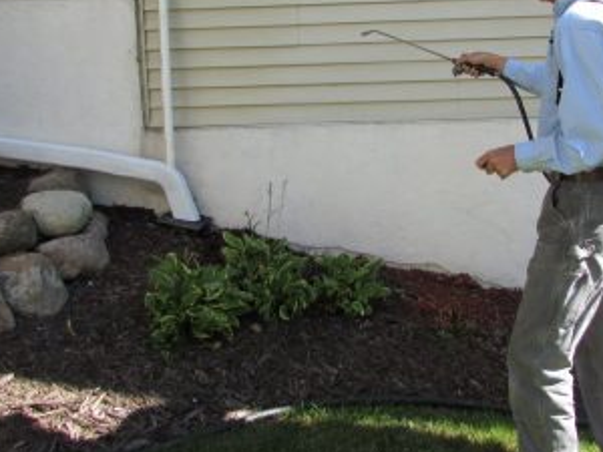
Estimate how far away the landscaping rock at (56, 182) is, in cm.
498.8
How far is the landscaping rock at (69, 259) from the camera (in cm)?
438.9
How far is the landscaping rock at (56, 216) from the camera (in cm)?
454.3
